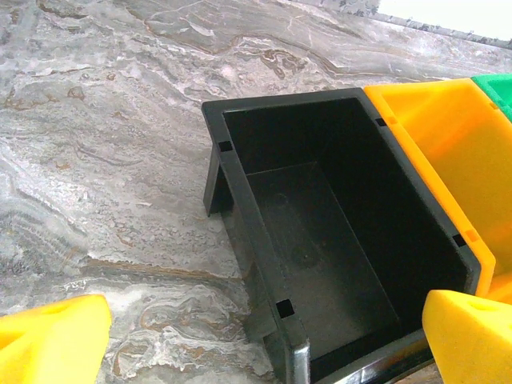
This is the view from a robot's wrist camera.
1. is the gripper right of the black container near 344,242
No
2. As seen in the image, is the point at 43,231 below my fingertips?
No.
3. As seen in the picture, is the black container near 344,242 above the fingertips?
Yes.
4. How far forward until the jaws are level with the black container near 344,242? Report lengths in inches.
Close to 5.5in.
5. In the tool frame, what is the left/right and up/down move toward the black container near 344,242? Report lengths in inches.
The gripper should go 2.5in to the right and 2.8in down.
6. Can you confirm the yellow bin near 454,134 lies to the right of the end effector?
Yes
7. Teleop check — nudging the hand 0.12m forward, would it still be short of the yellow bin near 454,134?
Yes
